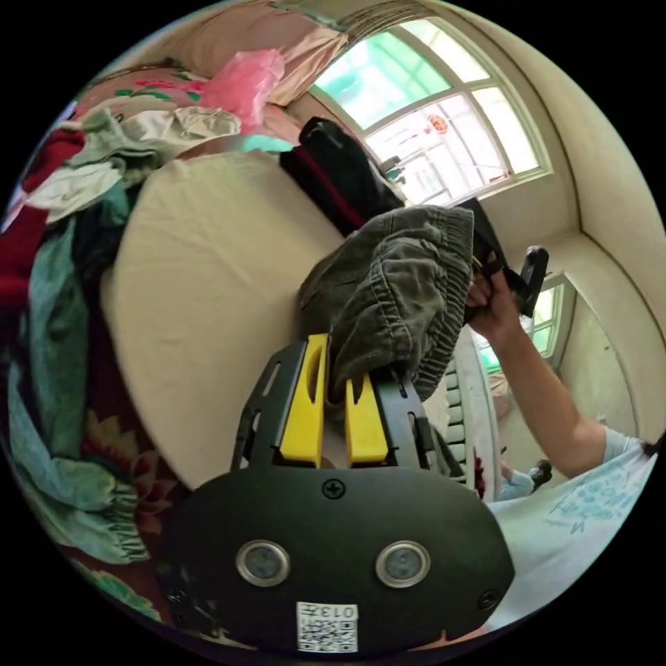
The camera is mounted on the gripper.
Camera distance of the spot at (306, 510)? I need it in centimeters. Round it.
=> Somewhere near 4 centimetres.
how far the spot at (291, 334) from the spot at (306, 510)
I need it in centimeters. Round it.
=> Roughly 19 centimetres.
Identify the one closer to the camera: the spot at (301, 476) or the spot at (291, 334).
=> I'd say the spot at (301, 476).
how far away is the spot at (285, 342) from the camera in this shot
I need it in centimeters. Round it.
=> 21 centimetres from the camera.
